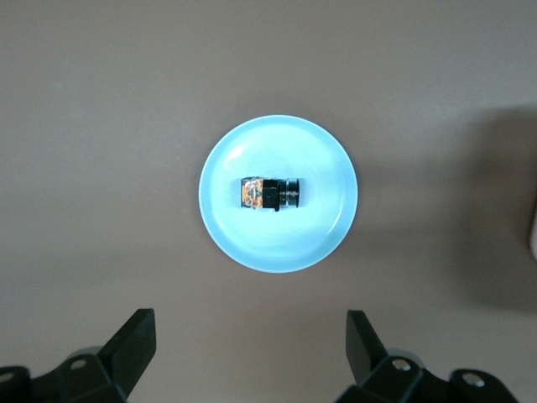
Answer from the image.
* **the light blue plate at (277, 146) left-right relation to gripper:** Right.
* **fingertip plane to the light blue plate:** 23cm.
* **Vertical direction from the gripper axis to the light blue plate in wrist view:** Up.
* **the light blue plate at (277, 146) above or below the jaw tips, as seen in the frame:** Above.
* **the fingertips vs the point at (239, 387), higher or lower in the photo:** Higher.
